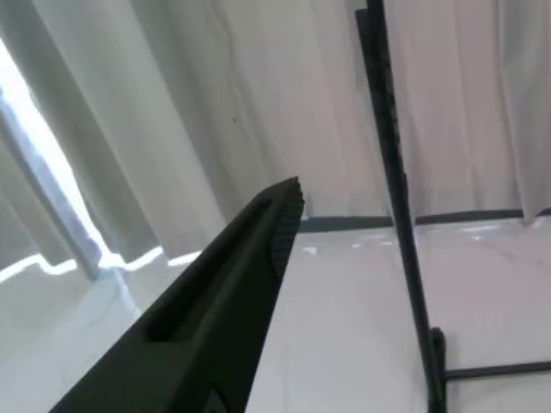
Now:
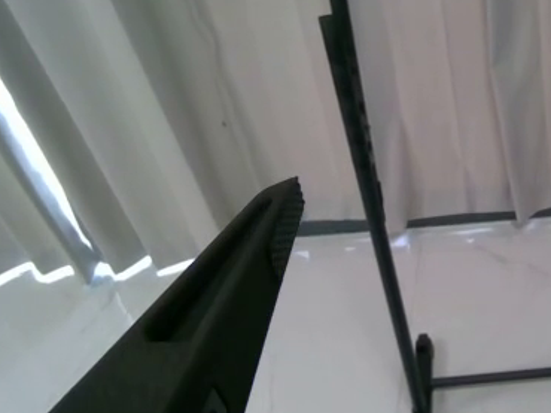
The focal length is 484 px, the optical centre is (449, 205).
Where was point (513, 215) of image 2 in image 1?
[520, 213]
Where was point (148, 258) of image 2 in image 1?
[159, 248]
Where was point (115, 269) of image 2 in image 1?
[126, 258]
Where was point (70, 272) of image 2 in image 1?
[75, 266]
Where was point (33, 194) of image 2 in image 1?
[42, 187]
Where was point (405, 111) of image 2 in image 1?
[416, 109]
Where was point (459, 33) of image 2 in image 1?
[471, 33]
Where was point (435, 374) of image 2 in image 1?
[449, 367]
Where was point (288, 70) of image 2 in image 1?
[301, 67]
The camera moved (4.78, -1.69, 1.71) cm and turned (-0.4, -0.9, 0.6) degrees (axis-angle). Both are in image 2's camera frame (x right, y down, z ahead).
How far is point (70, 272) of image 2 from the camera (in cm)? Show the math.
In image 1: (75, 266)
Lens distortion: too large to triangulate
Depth ≈ 150.7 cm
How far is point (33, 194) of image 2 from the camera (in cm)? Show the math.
In image 1: (42, 187)
Lens distortion: too large to triangulate
Depth ≈ 135.5 cm
